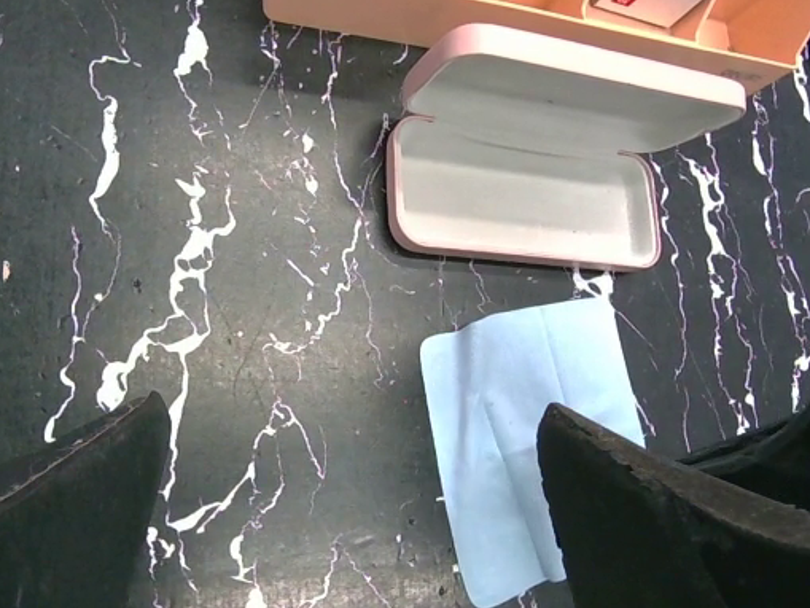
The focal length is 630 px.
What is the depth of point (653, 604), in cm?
9.0
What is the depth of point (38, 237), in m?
0.26
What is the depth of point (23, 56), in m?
0.27
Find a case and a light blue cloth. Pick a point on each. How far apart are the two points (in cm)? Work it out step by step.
Case: pixel (516, 164), depth ≈ 34.2 cm
Light blue cloth: pixel (494, 371), depth ≈ 32.0 cm
Difference in the image plane ≈ 11.4 cm
Depth difference = 34.2 - 32.0 = 2.2 cm
Straight-line distance = √(difference in the image plane² + depth difference²) = √(11.4² + 2.2²) = 11.6 cm
